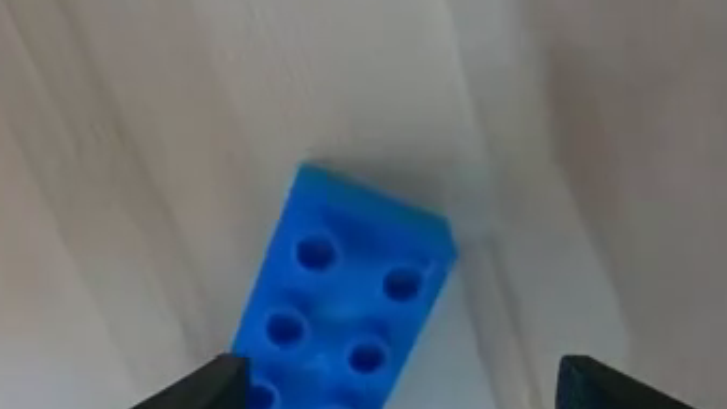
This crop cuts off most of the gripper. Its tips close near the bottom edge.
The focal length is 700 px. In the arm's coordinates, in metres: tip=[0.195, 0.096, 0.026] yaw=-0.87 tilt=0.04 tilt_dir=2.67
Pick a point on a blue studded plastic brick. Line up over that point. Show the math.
Blue studded plastic brick: pixel (360, 250)
Going straight down, the gripper lands at: (411, 313)
Gap right in the picture: about -0.010 m
Gap up in the picture: about 0.013 m
Picture right, in the arm's axes = (cos(yaw), sin(yaw)) = (cos(-0.87), sin(-0.87)) = (0.645, -0.764)
Picture up, in the arm's axes = (-sin(yaw), cos(yaw)) = (0.764, 0.645)
Move = gap right * picture right + gap up * picture up = -0.010 * (0.645, -0.764) + 0.013 * (0.764, 0.645) = (0.003, 0.016) m
Goal = tip + move = (0.195, 0.096) + (0.003, 0.016) = (0.198, 0.112) m
Distance to move = sqrt(0.003^2 + 0.016^2) = 0.016 m
Lined up already (within 0.02 m)? 0.016 < 0.02, so yes
